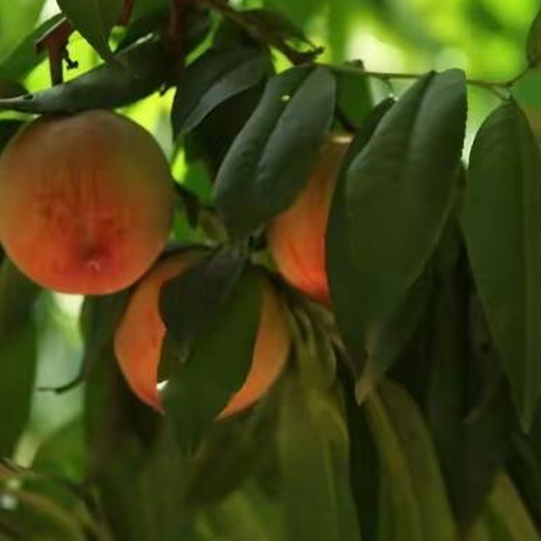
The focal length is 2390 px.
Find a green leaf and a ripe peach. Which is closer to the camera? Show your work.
Green leaf: at (519, 253), depth: about 84.9 cm
Ripe peach: at (153, 330), depth: about 97.7 cm
Compare the depths: 84.9 < 97.7
Closer to the camera: green leaf
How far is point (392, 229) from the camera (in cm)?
83.8
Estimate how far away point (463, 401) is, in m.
0.995
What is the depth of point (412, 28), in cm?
120.9
